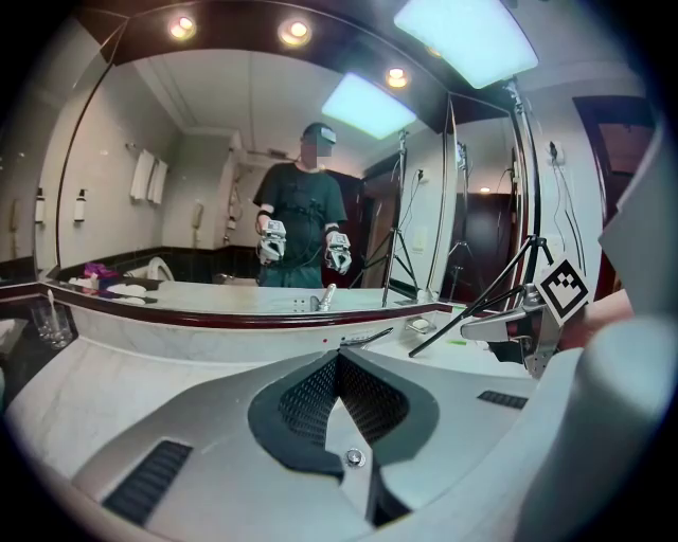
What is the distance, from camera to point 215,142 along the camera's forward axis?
3.771 feet

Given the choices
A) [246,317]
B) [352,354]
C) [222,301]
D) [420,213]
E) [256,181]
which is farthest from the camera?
[256,181]

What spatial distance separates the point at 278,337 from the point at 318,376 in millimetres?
301

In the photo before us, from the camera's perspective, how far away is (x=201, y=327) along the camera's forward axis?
0.859ft

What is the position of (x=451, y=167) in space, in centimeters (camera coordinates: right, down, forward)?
(73.6, -64.4, 78.7)

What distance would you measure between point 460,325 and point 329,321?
52.7 centimetres

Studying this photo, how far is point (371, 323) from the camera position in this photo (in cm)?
44.3

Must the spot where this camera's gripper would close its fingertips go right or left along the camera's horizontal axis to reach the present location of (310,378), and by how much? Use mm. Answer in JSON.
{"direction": "left", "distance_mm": 22}

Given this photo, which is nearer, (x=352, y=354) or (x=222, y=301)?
(x=352, y=354)

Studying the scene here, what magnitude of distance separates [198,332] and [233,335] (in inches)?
3.06

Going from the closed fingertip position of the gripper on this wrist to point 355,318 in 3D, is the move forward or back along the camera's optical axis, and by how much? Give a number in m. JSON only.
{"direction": "forward", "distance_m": 0.304}

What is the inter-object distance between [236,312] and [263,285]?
61.0 centimetres

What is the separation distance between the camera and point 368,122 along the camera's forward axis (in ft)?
2.29

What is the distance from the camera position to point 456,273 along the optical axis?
80.2 centimetres

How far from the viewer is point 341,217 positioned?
0.97 meters

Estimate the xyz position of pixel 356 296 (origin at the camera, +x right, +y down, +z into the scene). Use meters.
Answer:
(0.122, 0.175, 0.959)

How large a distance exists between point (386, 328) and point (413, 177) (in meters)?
1.14

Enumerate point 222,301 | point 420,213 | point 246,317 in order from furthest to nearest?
1. point 420,213
2. point 222,301
3. point 246,317

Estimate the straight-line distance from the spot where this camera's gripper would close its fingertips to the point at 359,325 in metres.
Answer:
0.34

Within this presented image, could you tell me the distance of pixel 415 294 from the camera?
3.199ft

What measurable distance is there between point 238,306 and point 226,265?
1670 mm

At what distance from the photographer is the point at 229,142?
122.7 cm

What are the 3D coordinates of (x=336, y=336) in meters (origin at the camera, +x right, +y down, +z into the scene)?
(0.000, 0.180, 0.402)

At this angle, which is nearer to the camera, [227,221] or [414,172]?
[414,172]

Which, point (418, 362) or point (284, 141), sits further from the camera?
point (284, 141)

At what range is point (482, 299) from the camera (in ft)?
1.12

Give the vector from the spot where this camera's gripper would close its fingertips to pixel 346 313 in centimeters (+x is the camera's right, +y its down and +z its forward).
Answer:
(1.9, 6.6, 29.7)
